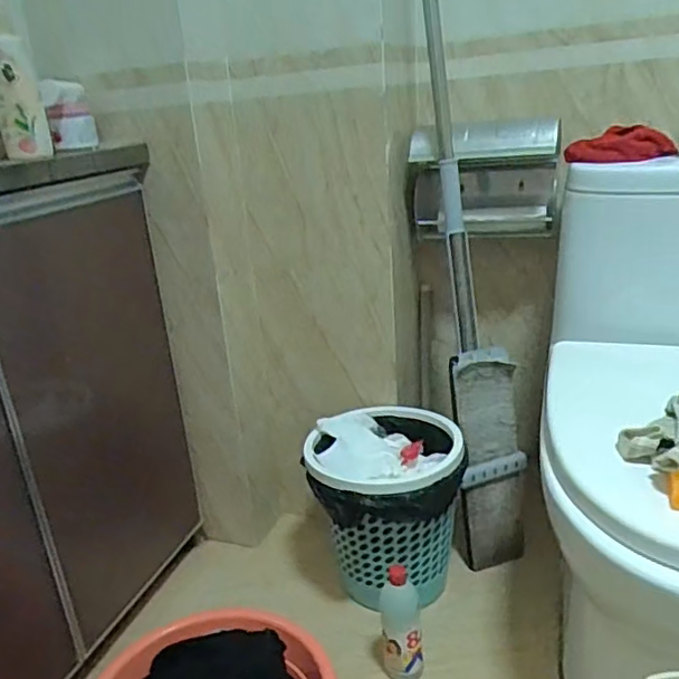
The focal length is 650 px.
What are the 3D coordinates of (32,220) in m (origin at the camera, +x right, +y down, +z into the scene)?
(-0.419, -0.162, 0.887)

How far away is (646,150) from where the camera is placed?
3.281 feet

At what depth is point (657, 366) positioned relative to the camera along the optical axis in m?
0.957

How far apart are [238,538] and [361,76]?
0.865 m

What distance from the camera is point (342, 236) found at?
3.701 feet

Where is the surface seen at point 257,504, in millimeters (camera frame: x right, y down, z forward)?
(-163, 328, 1275)

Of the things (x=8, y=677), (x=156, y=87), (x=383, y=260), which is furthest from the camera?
(x=383, y=260)

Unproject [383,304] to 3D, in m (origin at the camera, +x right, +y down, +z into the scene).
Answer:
(0.075, -0.059, 1.137)

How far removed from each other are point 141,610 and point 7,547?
0.344 m

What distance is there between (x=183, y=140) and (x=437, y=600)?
0.874m

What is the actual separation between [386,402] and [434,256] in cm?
30.2

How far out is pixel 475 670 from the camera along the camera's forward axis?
990mm

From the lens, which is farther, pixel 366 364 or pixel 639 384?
pixel 366 364

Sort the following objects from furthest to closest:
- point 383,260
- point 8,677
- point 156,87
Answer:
point 383,260, point 156,87, point 8,677

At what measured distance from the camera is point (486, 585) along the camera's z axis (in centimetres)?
113.6

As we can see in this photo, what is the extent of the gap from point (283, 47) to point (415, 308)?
515 mm

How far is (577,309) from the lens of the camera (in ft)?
3.467

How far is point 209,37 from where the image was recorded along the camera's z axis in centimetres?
102.7

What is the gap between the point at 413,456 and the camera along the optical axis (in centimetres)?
110.2

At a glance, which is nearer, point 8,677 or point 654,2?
point 8,677

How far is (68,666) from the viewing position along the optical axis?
93.1cm

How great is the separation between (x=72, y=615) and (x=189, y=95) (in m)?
0.799

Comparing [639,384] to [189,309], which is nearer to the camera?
[639,384]
